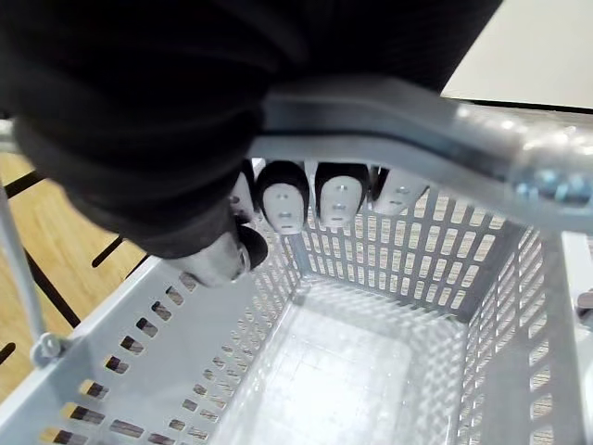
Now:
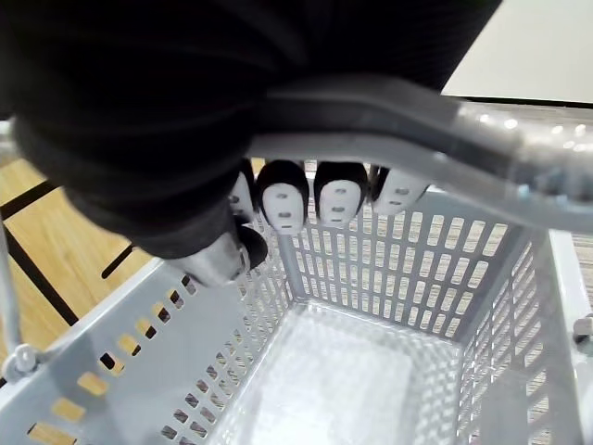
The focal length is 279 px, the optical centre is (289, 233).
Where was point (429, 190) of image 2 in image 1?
hidden
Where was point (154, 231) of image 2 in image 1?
on the gripper
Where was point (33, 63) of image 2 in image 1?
on the gripper
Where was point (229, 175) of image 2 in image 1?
on the gripper
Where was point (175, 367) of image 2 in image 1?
hidden
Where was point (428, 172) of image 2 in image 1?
on the gripper
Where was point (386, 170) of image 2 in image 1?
on the gripper
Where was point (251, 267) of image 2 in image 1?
on the gripper
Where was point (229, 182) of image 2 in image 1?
on the gripper
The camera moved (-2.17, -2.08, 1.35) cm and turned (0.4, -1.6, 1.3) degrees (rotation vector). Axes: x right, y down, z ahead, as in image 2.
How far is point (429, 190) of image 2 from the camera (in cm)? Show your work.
Same point in image 1: hidden, so can't triangulate
Estimated depth ~ 22.2 cm
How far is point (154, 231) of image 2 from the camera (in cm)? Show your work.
Same point in image 1: it moves with the camera, so can't triangulate
Estimated depth ~ 6.6 cm
